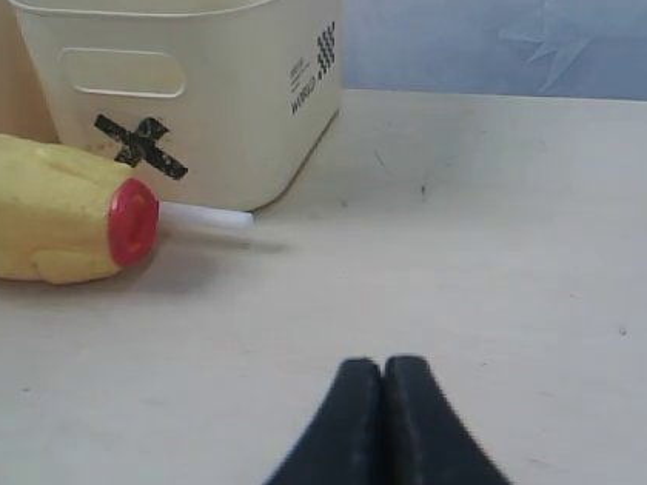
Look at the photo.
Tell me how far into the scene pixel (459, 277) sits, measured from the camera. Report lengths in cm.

About 44.8 cm.

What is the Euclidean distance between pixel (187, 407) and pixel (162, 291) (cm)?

About 9.8 cm.

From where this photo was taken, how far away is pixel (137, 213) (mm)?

About 446 mm.

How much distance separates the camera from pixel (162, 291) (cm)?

About 45.9 cm.

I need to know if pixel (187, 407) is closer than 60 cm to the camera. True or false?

True.

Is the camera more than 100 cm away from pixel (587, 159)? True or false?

False.

